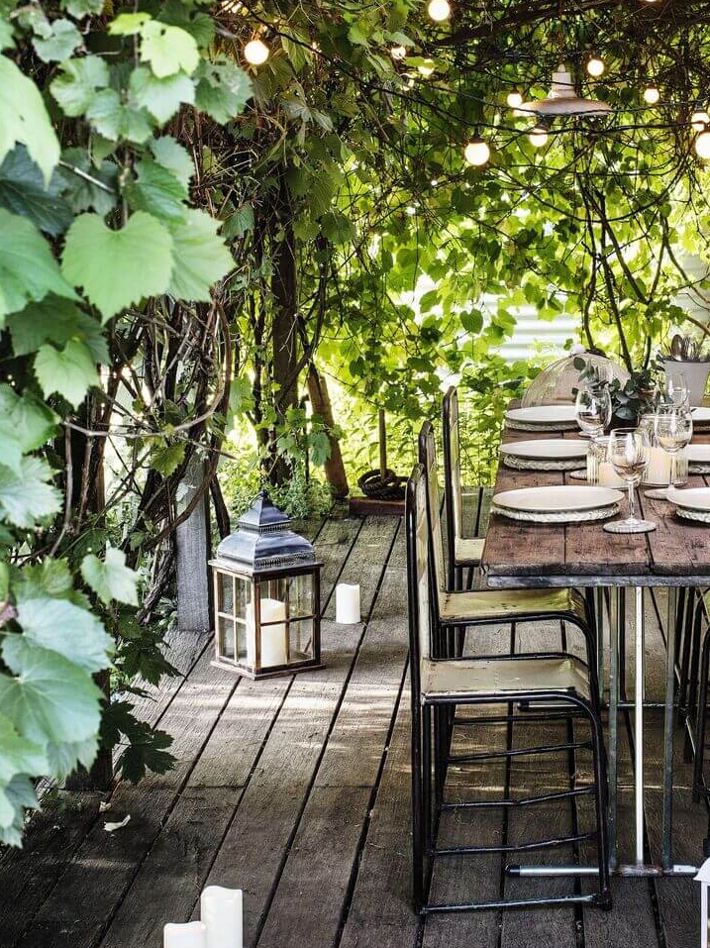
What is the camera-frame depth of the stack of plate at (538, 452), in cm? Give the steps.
Opposite edges: (499, 454), (587, 454)
Physical size across the view ~ 25.0 cm
Size in pixels = 587 - 499 = 88 px
Focal length ~ 1540 px
Distance from the camera = focal length * physical size / size in pixels = 1540 * 25.0 / 88 = 437.5 cm
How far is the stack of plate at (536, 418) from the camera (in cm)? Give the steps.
Opposite edges: (504, 423), (576, 417)
Physical size across the view ~ 23.1 cm
Size in pixels = sqrt((576 - 504)**2 + (423 - 417)**2) = 72 px
Distance from the camera = focal length * physical size / size in pixels = 1540 * 23.1 / 72 = 494.1 cm
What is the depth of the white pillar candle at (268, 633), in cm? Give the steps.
Opposite edges: (266, 596), (266, 669)
Physical size across the view ~ 21.9 cm
Size in pixels = 669 - 596 = 73 px
Distance from the camera = focal length * physical size / size in pixels = 1540 * 21.9 / 73 = 462.0 cm
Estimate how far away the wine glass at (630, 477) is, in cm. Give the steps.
Opposite edges: (631, 430), (630, 535)
Physical size across the view ~ 25.3 cm
Size in pixels = sqrt((631 - 630)**2 + (535 - 430)**2) = 105 px
Distance from the camera = focal length * physical size / size in pixels = 1540 * 25.3 / 105 = 371.1 cm
